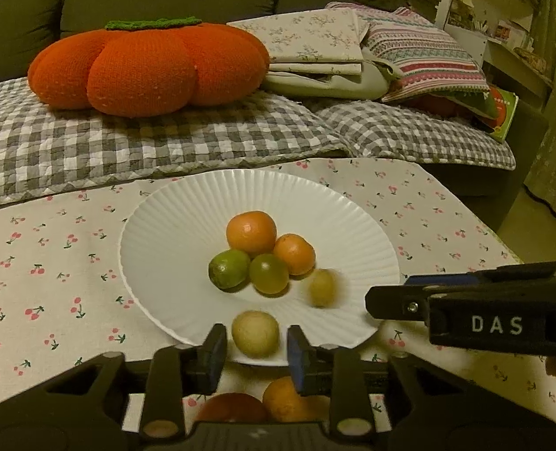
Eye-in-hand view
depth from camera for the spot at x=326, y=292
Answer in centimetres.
21.7 centimetres
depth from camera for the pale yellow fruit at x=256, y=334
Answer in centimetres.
14.3 centimetres
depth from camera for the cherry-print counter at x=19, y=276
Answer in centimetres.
21.4 centimetres
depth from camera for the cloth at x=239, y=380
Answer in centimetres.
18.9 centimetres
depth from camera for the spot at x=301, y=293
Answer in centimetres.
25.0 centimetres
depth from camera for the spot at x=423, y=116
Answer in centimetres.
61.5 centimetres
